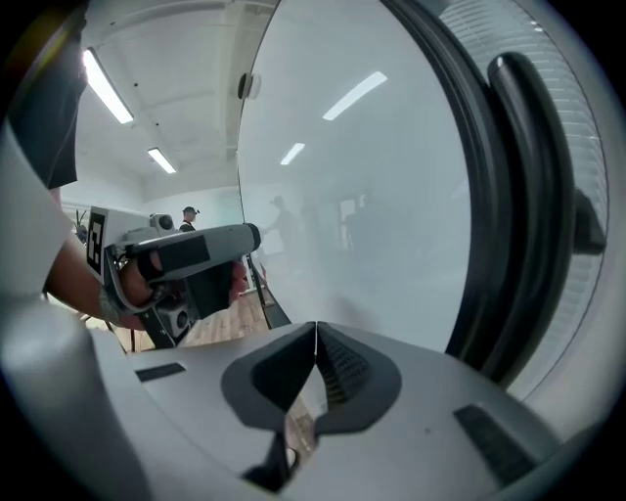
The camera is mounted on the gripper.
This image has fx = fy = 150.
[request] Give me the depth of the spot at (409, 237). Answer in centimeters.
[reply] Close to 8.5 centimeters.
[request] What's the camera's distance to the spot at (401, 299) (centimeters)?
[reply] Approximately 9.6 centimeters.
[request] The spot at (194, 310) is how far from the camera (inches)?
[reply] About 5.1 inches.
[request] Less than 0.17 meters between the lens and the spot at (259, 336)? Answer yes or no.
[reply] Yes.
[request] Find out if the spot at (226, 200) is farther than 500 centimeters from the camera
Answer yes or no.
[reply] No.
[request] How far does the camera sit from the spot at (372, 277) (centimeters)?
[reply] The spot at (372, 277) sits about 11.8 centimeters away.
